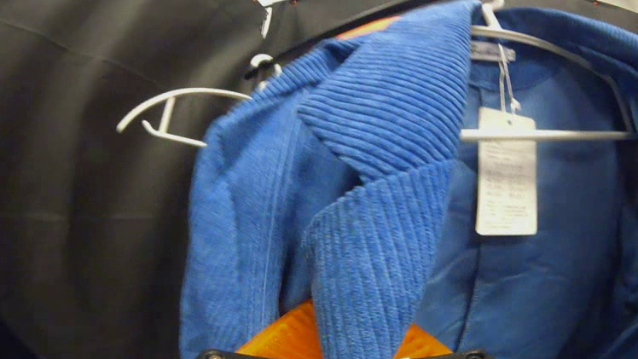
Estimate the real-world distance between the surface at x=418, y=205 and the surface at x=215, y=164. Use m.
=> 0.10 m
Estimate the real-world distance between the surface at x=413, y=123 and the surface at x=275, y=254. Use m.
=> 0.09 m
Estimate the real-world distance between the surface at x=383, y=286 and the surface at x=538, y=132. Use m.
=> 0.15 m
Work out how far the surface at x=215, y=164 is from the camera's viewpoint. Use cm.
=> 14 cm
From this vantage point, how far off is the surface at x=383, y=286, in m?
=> 0.07 m
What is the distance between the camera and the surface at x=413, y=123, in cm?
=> 8 cm
